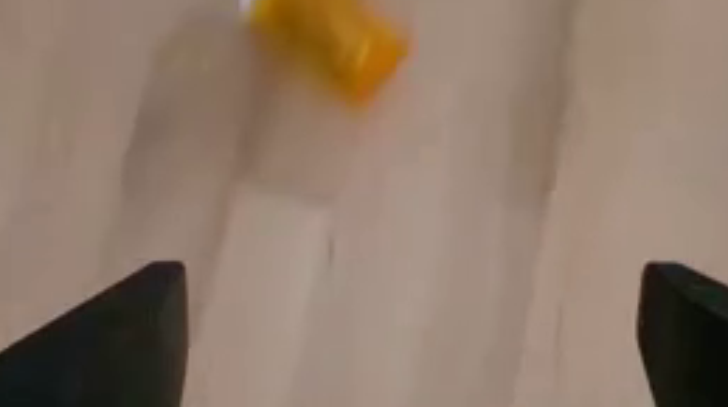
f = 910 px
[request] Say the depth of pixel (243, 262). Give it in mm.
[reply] Around 399 millimeters
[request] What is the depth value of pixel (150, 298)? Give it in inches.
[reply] Around 3.7 inches
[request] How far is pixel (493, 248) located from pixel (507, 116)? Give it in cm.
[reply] Around 6.2 centimeters
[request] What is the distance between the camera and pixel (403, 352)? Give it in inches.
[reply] Around 15.5 inches
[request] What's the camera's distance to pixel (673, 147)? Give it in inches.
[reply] Around 16.5 inches
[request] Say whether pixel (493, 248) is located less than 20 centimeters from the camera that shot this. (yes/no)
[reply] No
